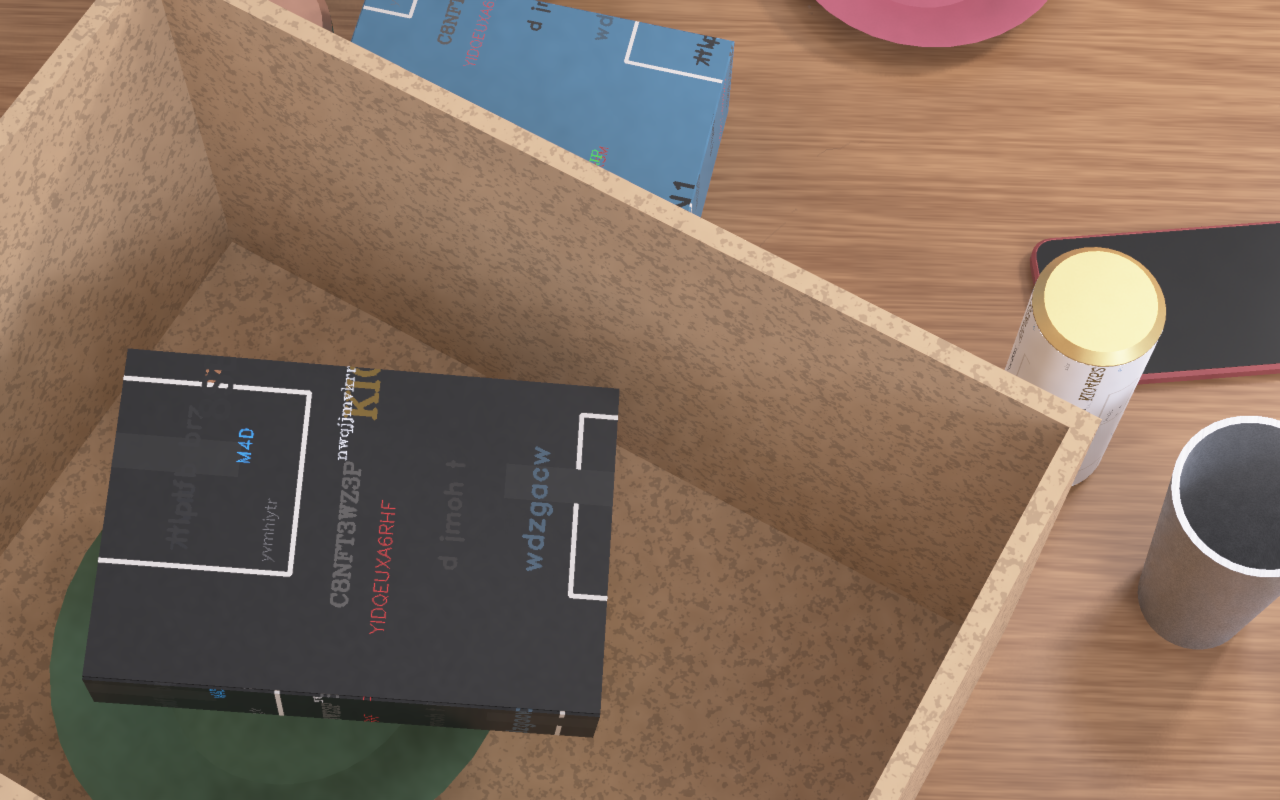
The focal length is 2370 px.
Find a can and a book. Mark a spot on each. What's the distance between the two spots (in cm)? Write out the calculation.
Can: at (1090, 336), depth ≈ 92.9 cm
Book: at (355, 545), depth ≈ 86.5 cm
Offset in the image plane ≈ 29.1 cm
Depth offset = 92.9 − 86.5 = 6.4 cm
Straight-line distance = √(offset in the image plane² + depth offset²) = √(29.1² + 6.4²) = 29.8 cm
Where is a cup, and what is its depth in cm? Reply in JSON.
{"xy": [1229, 522], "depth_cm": 100.6}
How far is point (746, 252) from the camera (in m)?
0.845
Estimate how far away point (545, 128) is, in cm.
105.1
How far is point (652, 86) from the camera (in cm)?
106.1
